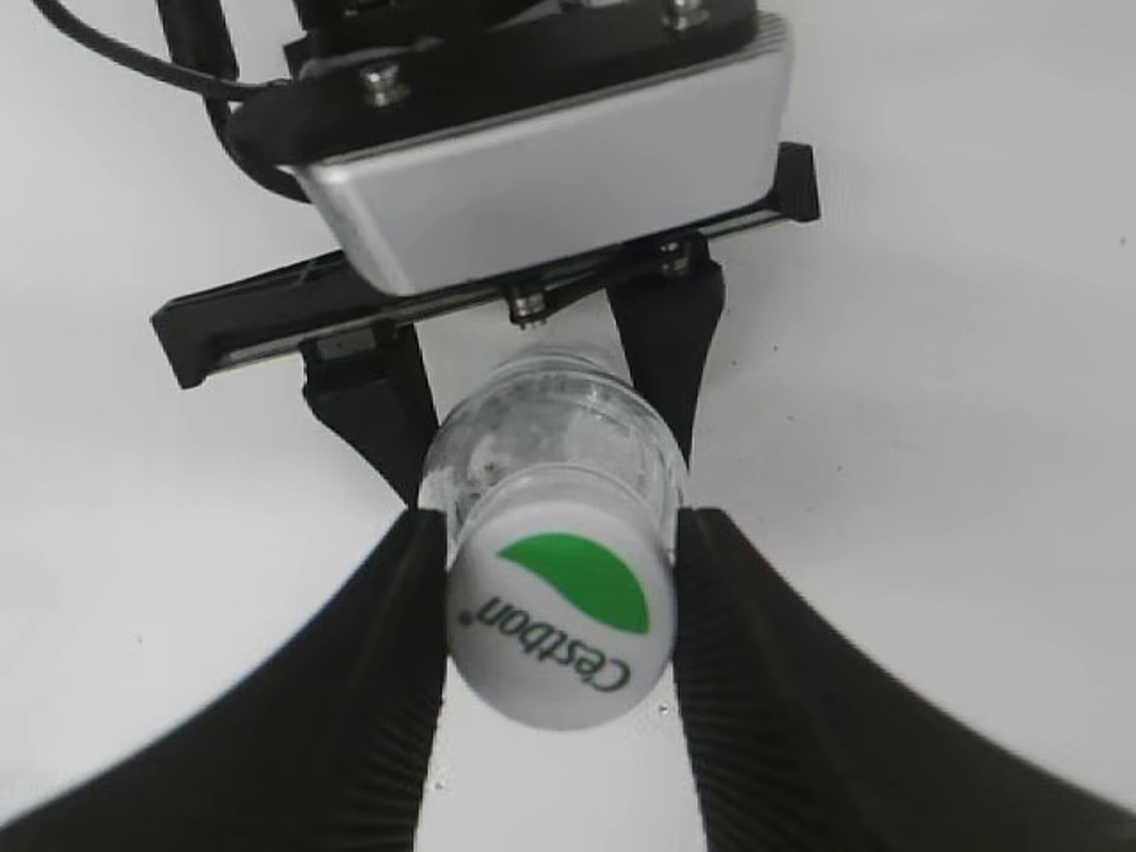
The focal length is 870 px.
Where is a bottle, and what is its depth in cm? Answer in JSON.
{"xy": [554, 471], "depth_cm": 11.9}
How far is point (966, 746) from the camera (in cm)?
6.8
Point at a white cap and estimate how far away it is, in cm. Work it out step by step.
Location: (561, 590)
Edges: (561, 499), (561, 728)
Apparent span = 728 - 499 = 229 px
Real span ~ 3.1 cm
Depth = focal length * real span / apparent span = 870 * 3.1 / 229 = 11.8 cm
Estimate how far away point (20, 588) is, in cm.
28.8
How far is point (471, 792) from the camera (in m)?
0.309
